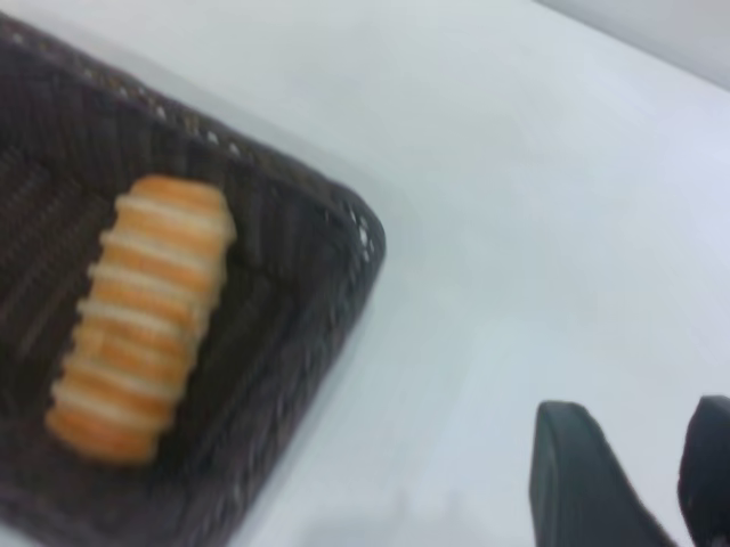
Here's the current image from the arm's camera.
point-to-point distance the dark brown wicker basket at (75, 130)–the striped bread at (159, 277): 10.1 cm
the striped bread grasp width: 5.9 cm
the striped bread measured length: 13.7 cm
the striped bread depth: 33.2 cm
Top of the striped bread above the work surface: 8.4 cm
